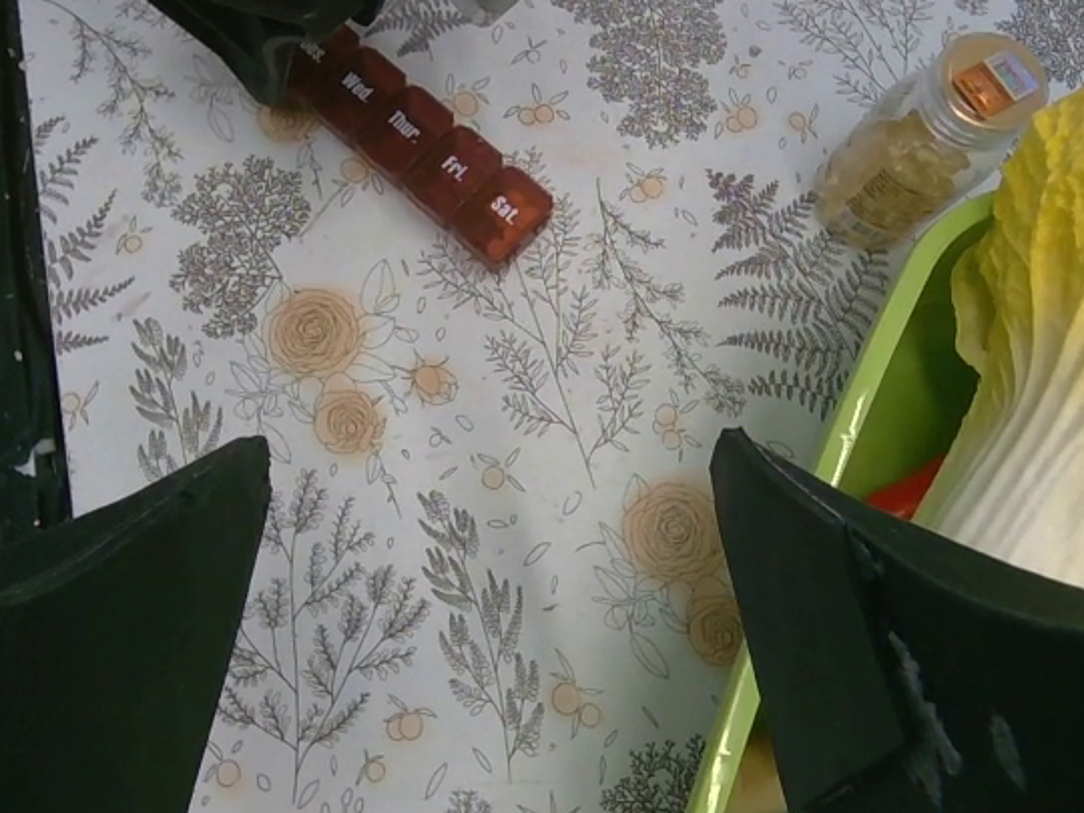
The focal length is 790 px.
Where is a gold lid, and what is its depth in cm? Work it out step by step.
Pixel: (990, 75)
Opposite edges: (940, 82), (1046, 82)
Apparent size = 1046 − 940 = 106 px
Physical size ≈ 3.6 cm
Depth = focal length × physical size / apparent size = 790 × 3.6 / 106 = 26.8 cm
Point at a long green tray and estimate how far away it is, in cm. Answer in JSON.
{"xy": [910, 386], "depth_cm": 33.0}
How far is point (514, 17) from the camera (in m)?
0.38
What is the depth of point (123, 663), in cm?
9.1
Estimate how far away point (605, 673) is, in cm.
30.4
